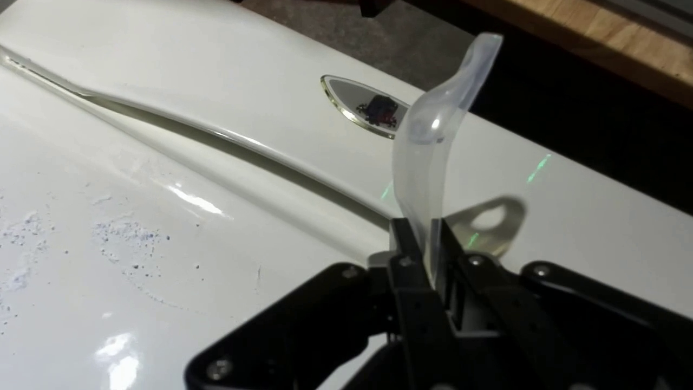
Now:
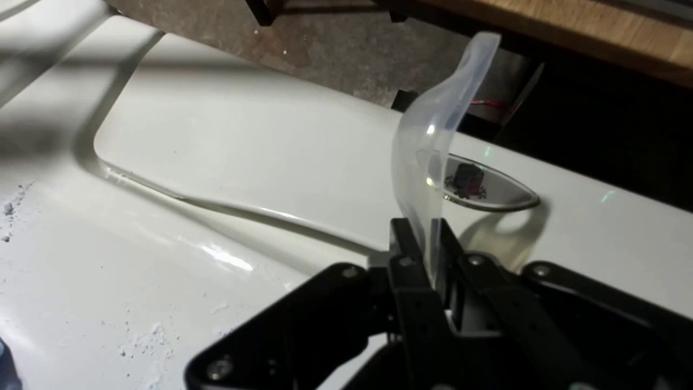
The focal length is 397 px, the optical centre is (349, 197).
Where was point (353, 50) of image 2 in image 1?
[321, 38]
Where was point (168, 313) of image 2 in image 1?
[46, 202]
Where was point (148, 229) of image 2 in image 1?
[36, 115]
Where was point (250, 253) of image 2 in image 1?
[144, 147]
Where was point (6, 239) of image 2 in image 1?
out of view
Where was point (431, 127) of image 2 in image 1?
moved
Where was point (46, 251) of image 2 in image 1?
out of view
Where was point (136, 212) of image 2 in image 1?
[26, 96]
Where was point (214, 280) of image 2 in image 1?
[101, 171]
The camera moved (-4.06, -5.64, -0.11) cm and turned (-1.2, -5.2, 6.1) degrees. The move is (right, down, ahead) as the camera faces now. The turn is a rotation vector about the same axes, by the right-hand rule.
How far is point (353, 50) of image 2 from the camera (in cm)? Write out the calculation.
Match in image 1: (321, 38)
Lens distortion: small
With the camera's turn undone = (321, 38) rotated by (1.2, 5.2, -6.1) degrees = (340, 31)
Parallax in y = 31 - 50 = -19 px
Pixels from centre = 31 - 197 = -166 px
Depth = (focal length * move down - pixels from centre * move ahead) / parallax = (397 * (-5.64) - (-166) * (-0.11)) / (-19) = (-2239.08 - 18.26) / (-19) = -2257.34 / (-19) = 118.8 cm
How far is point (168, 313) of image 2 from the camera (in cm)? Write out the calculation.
Match in image 1: (46, 202)
Lens distortion: small
With the camera's turn undone = (46, 202) rotated by (1.2, 5.2, -6.1) degrees = (101, 222)
Parallax in y = 222 - 313 = -91 px
Pixels from centre = 222 - 197 = 25 px
Depth = (focal length * move down - pixels from centre * move ahead) / parallax = (397 * (-5.64) - 25 * (-0.11)) / (-91) = (-2239.08 - (-2.75)) / (-91) = -2236.33 / (-91) = 24.6 cm
